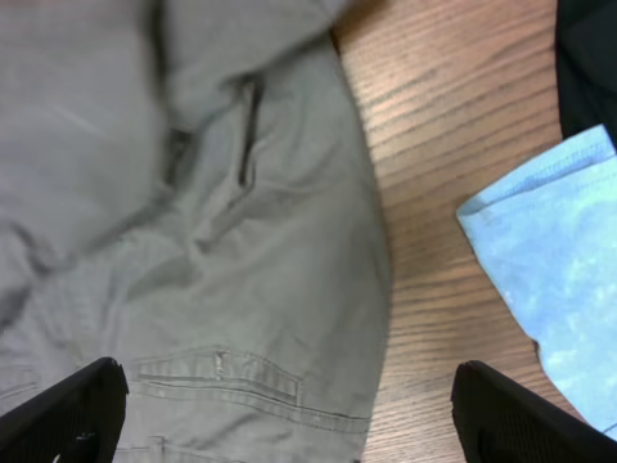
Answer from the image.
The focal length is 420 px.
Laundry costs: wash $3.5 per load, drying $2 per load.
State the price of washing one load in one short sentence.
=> Washing one load costs $3.5.
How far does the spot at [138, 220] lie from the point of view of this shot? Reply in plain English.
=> Along the camera's viewing axis, the spot at [138, 220] is 317 mm out.
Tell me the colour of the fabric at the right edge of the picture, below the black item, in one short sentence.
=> It is light blue.
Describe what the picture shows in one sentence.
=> A large grey garment, a light blue piece of fabric and something black lie on a brown wood-grain surface, with two dark gripper tips at the bottom of the view.
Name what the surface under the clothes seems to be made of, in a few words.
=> Wood, or a wood-look material
